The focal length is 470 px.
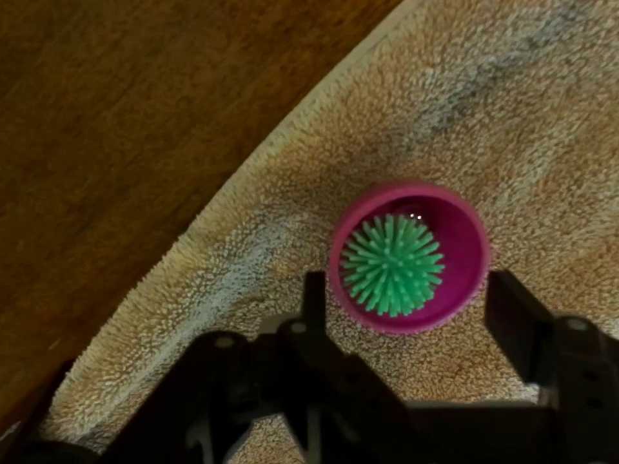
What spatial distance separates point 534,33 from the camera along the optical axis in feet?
0.552

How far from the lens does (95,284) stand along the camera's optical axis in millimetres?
210

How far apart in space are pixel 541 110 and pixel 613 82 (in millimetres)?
28

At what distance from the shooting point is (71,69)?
17.4cm

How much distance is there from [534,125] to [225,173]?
0.124m

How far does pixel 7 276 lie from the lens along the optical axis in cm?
20.6

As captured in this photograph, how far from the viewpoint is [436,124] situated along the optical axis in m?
0.183

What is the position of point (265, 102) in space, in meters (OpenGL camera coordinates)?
(-0.017, 0.050, -0.183)

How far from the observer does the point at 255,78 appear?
179mm

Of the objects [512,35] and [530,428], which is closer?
[530,428]

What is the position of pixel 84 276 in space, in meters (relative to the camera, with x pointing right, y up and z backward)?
(-0.098, -0.020, -0.209)

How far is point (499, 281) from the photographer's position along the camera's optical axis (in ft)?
0.499

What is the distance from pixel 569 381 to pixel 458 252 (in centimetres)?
8.7

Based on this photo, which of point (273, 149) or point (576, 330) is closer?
point (576, 330)

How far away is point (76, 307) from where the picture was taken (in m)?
0.215

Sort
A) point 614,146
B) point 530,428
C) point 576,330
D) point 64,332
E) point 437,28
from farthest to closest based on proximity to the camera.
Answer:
1. point 64,332
2. point 614,146
3. point 437,28
4. point 576,330
5. point 530,428

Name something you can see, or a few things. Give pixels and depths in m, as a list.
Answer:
- pink bowl (467, 254): 0.174 m
- tabletop (69, 161): 0.187 m

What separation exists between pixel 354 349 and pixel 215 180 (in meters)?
0.103
